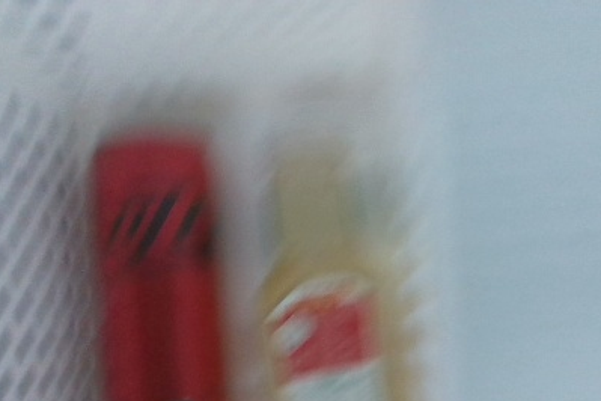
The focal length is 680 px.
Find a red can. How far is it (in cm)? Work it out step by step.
Position in the image: (157, 287)
Opposite edges: (101, 297), (219, 288)
Span in the image = √((219 - 101)² + (297 - 288)²) = 118 px
Real span ≈ 4.7 cm
Distance = focal length · real span / span in the image = 680 · 4.7 / 118 = 27.1 cm
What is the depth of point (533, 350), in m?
0.35
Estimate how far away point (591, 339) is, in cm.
34.6
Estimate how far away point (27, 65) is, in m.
0.28
